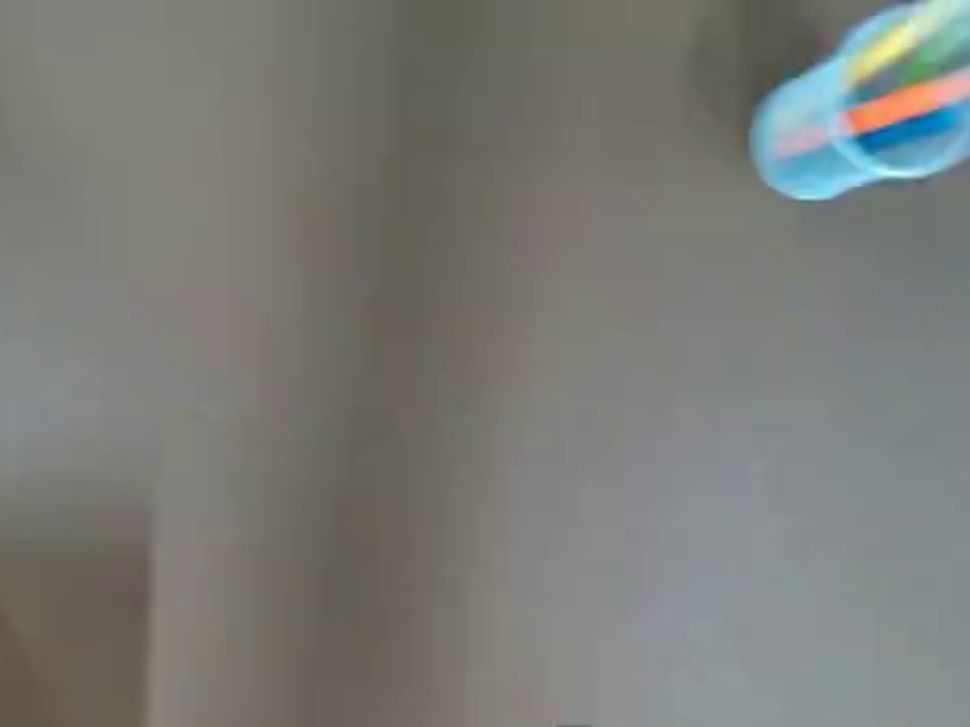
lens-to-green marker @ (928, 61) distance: 0.427 m
